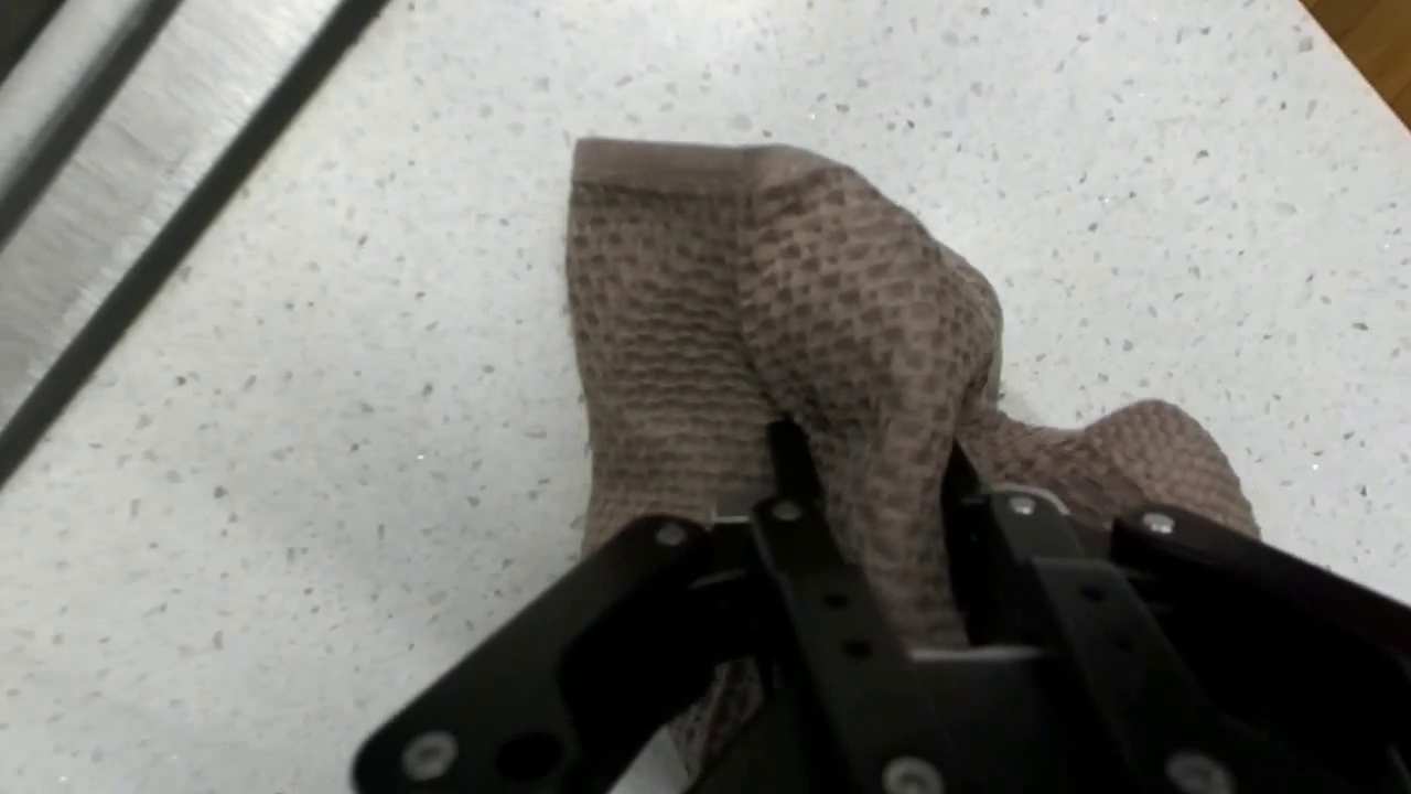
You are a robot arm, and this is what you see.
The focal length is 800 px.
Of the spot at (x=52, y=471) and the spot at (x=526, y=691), the spot at (x=526, y=691) is higher.
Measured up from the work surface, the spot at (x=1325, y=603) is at 10.4 centimetres.
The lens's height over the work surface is 19.1 centimetres.
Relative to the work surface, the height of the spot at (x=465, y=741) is 11.5 centimetres.
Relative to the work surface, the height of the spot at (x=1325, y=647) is 10.7 centimetres.
